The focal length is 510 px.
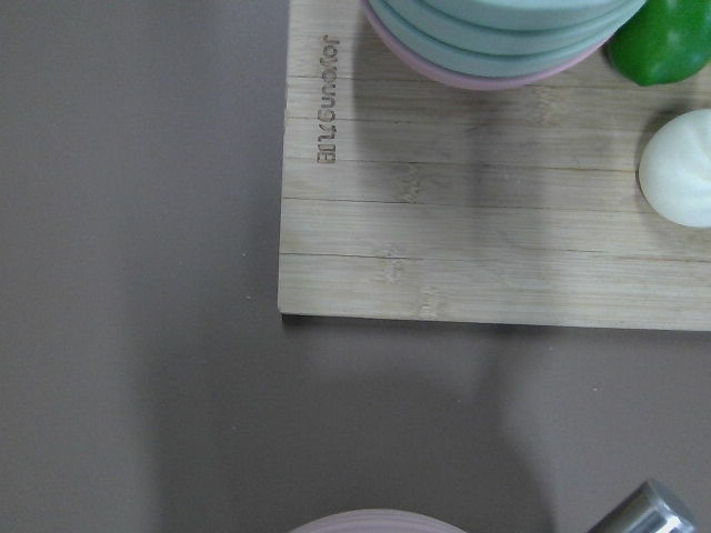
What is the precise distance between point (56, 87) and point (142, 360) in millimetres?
169

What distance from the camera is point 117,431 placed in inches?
12.02

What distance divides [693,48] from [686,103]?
0.048 meters

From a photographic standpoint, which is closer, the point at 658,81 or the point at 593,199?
the point at 658,81

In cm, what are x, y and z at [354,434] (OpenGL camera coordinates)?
(-0.1, -9.9, -30.0)

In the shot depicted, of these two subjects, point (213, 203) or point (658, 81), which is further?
point (213, 203)

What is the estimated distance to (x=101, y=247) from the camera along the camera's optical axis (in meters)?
0.303

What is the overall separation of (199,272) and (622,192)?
0.799 feet

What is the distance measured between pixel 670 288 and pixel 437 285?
0.129 meters

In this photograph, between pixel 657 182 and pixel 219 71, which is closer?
pixel 657 182

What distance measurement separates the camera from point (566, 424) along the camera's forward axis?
0.966ft

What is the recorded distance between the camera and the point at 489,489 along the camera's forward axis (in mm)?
297

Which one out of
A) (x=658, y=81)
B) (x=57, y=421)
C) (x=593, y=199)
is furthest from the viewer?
(x=57, y=421)

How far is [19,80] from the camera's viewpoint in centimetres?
30.2

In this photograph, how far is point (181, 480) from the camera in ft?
0.999

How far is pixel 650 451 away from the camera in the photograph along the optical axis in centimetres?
29.3

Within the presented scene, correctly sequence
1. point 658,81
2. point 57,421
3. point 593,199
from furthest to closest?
point 57,421 → point 593,199 → point 658,81

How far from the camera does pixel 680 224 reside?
0.282 m

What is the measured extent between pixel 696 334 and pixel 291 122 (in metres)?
0.257

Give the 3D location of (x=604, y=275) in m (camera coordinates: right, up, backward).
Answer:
(0.137, -0.006, -0.284)

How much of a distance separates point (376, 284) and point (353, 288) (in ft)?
0.041

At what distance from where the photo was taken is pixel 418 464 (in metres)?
0.298

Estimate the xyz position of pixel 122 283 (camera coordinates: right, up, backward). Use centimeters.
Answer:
(-13.8, -1.1, -30.3)
